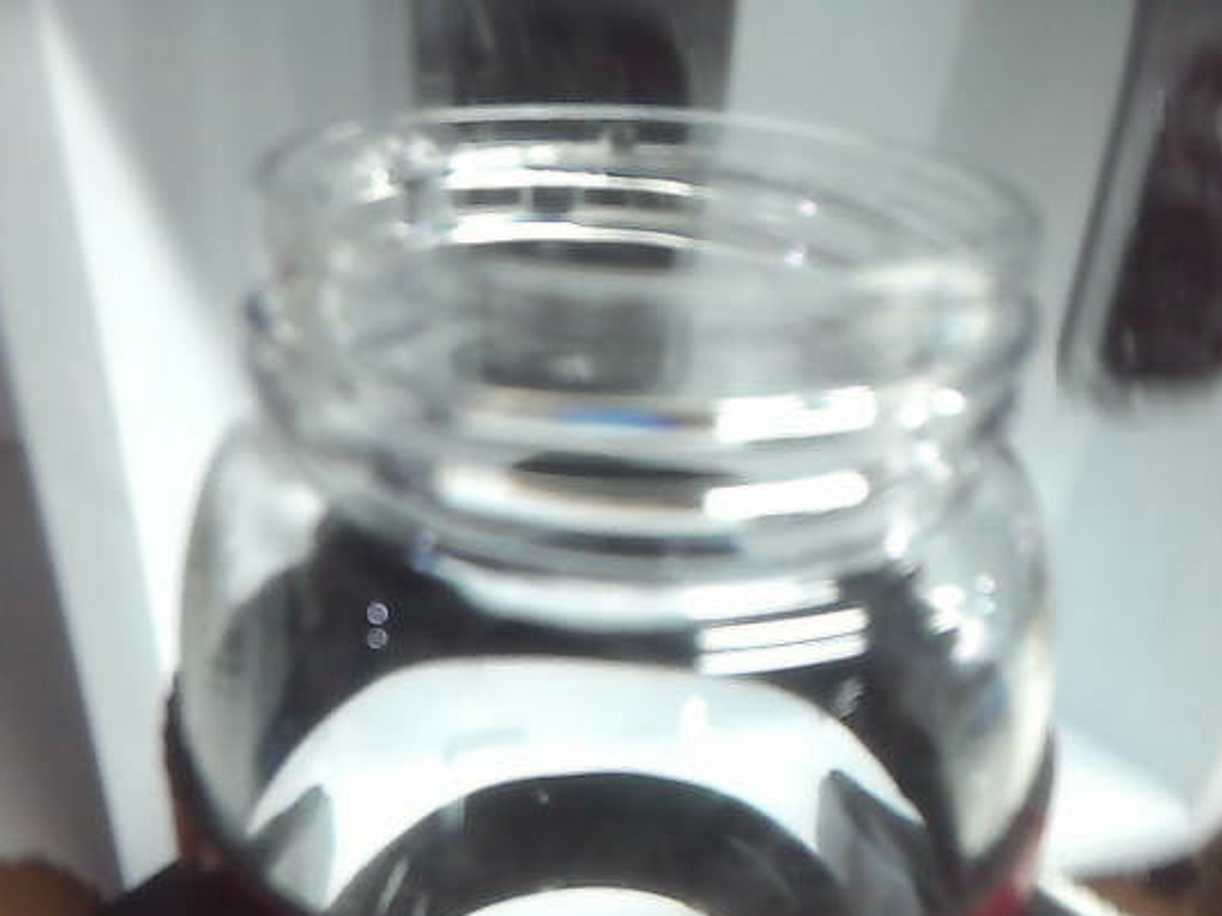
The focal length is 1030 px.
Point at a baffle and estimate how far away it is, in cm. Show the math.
Position in the image: (563, 53)
Endpoints: (413, 53), (728, 53)
Size in pixels = 728 - 413 = 315 px
Physical size ≈ 4.0 cm
Depth = focal length * physical size / size in pixels = 1030 * 4.0 / 315 = 13.1 cm
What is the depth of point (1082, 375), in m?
0.165
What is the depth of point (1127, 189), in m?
0.151
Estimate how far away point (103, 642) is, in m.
0.156
